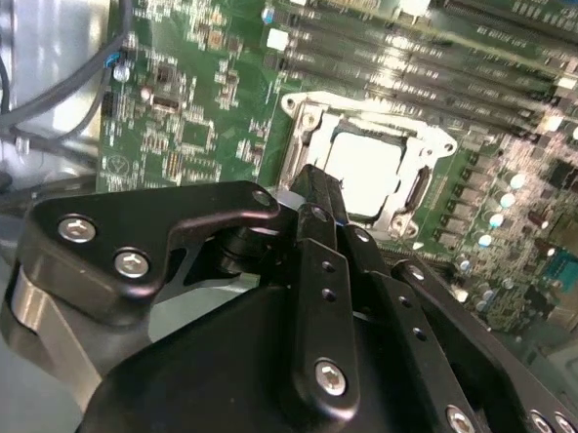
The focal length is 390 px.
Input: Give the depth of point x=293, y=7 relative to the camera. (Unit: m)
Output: It's about 0.177 m away.
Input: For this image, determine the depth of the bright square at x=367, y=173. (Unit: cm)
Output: Its depth is about 21.9 cm.
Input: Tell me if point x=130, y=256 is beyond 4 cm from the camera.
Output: yes
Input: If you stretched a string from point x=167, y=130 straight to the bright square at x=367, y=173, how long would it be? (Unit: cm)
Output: My estimate is 11.4 cm.
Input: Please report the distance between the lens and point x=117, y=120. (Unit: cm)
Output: Close to 21.0 cm.
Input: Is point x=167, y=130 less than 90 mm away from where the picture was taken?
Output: no
